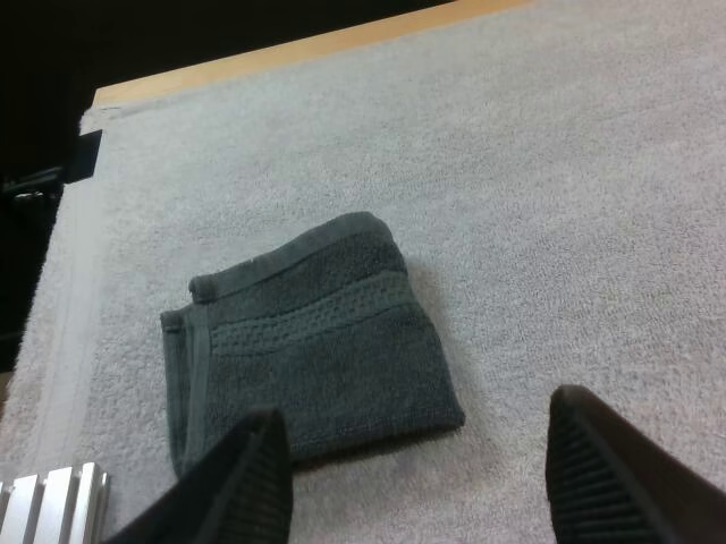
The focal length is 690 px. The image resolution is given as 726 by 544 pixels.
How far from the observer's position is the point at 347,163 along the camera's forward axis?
0.511 meters

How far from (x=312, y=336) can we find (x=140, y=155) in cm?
29.7

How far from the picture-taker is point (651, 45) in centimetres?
55.1

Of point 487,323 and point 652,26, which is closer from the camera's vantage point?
point 487,323

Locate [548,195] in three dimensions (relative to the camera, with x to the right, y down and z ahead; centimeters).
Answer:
(10.9, -5.8, 44.7)

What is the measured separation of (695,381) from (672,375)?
11 mm

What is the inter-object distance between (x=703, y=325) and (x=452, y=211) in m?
0.167

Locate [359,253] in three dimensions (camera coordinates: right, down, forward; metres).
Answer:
(-0.011, -0.018, 0.388)

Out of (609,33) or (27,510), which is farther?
(609,33)

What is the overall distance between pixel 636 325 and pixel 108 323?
1.021ft

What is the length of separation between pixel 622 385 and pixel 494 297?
0.087 meters

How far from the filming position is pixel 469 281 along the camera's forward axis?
40.5 cm

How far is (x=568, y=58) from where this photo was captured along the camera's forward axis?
560 mm

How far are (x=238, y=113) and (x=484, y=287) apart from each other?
0.304 meters

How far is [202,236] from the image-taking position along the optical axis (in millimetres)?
480

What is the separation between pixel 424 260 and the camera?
16.70 inches

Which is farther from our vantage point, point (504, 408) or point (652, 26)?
point (652, 26)

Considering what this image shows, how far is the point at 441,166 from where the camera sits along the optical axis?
1.603ft

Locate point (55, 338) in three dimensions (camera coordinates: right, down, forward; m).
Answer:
(-0.201, 0.033, 0.433)

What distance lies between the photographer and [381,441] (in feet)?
1.114

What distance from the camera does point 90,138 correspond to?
1.979ft
